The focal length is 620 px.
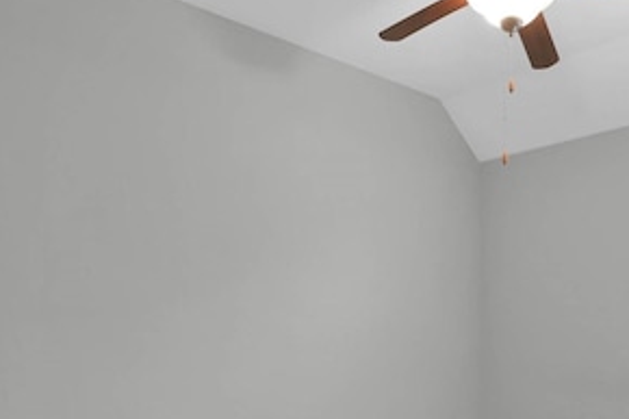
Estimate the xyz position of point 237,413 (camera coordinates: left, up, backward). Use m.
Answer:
(0.37, -1.02, -3.12)

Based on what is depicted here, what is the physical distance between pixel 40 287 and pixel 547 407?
287 cm

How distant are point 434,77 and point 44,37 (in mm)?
2016

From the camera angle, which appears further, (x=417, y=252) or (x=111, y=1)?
(x=417, y=252)

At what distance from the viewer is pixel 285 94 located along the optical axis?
3526mm

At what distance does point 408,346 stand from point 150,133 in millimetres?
1882

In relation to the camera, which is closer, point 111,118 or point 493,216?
point 111,118

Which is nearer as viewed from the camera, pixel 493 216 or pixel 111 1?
pixel 111 1

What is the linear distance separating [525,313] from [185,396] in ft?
7.24

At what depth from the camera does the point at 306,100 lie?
3.60 m

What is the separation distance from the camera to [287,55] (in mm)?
3554

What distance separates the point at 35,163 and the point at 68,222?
0.25 meters

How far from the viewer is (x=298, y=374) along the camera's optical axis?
335 centimetres

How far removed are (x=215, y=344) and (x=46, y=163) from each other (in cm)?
103

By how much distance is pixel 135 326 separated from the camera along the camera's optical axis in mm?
2928

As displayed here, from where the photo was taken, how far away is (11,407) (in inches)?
103

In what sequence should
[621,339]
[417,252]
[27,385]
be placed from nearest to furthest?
[27,385] → [621,339] → [417,252]

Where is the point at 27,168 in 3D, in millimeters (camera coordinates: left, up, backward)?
(1074, 129, -2798)

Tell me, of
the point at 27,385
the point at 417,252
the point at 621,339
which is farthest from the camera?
the point at 417,252

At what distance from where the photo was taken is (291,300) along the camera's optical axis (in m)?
3.39

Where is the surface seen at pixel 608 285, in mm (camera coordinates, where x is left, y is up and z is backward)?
(-1755, -436, -3421)

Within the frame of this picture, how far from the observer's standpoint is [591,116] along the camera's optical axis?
355cm

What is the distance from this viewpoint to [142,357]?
2.93 m
